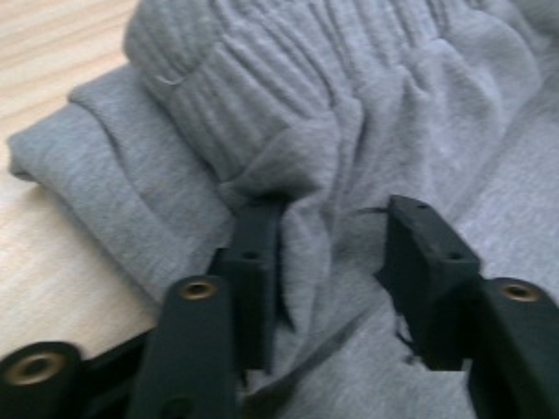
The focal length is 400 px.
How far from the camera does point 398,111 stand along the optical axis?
101mm

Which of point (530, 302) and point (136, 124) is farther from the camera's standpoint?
point (136, 124)

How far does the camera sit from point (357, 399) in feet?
0.346

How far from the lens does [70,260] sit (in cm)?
10.8

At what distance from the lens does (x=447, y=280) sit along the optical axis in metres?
0.071

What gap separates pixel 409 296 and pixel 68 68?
0.128 metres

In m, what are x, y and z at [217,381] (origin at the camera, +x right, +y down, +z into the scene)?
(-0.008, 0.021, 0.050)

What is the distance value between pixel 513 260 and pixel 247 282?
0.115 meters

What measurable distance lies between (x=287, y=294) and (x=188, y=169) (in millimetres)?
37

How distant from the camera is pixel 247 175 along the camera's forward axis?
0.089 m

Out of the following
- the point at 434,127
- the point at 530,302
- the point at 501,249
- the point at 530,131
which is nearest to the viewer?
the point at 530,302

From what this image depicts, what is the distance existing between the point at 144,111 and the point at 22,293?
0.178 feet

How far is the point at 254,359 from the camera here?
0.072 m

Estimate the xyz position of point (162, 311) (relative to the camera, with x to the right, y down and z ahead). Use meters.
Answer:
(-0.018, 0.016, 0.063)

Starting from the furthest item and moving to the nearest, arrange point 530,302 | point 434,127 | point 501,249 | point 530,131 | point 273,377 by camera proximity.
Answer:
point 530,131, point 501,249, point 434,127, point 273,377, point 530,302

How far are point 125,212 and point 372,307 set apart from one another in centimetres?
6.5

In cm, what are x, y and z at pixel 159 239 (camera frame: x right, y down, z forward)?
(-2.6, 0.7, 8.8)

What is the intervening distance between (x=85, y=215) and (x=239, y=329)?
1.98 inches

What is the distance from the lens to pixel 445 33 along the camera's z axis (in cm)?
12.3

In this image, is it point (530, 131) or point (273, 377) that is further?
point (530, 131)

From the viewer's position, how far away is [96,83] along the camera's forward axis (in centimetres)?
10.6

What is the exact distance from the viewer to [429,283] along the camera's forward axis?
7.2cm

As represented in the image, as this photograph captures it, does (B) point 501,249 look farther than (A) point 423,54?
Yes
